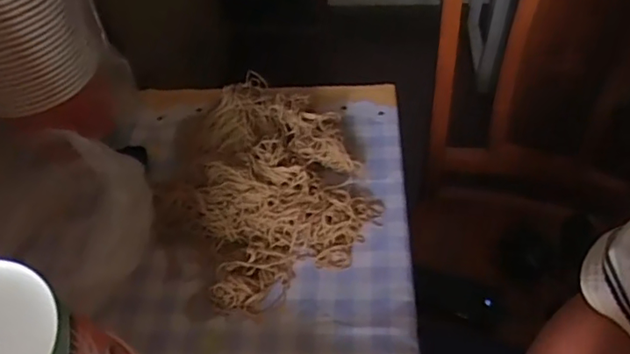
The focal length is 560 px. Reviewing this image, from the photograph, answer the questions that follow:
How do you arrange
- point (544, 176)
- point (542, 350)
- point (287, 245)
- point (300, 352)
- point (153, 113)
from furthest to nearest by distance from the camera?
point (544, 176), point (153, 113), point (287, 245), point (300, 352), point (542, 350)

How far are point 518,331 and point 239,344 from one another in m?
0.50

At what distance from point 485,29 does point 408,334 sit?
2.39 m

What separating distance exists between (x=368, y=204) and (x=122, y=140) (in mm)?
357

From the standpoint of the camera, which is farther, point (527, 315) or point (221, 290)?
point (527, 315)

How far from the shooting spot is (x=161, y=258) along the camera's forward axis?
2.313ft

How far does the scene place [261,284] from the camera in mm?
653

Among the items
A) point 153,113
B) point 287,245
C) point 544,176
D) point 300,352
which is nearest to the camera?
point 300,352

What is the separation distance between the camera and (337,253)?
27.08 inches

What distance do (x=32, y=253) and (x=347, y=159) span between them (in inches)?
18.09

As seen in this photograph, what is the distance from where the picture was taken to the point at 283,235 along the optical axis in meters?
0.69

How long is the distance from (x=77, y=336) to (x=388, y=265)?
39.4cm

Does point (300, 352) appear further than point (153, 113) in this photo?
No

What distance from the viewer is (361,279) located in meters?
0.67

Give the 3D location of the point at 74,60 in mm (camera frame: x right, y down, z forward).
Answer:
(-284, -137, 666)

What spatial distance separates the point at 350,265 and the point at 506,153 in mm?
608

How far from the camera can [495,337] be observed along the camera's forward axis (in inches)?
35.73

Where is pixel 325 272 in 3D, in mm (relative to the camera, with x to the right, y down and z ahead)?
(13, 114, 676)

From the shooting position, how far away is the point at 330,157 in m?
0.77

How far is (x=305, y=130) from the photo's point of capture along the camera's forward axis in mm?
774

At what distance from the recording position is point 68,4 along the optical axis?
2.132ft

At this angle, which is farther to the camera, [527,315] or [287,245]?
[527,315]

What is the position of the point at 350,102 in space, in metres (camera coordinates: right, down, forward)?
(0.056, -0.119, 0.894)
